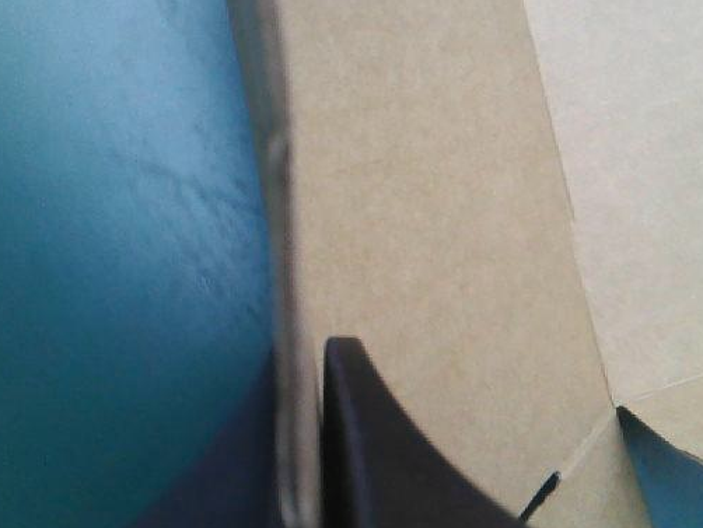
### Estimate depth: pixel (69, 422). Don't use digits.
Twenty-eight centimetres

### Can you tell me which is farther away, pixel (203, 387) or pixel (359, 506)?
Pixel (203, 387)

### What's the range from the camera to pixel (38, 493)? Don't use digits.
Twenty-eight centimetres

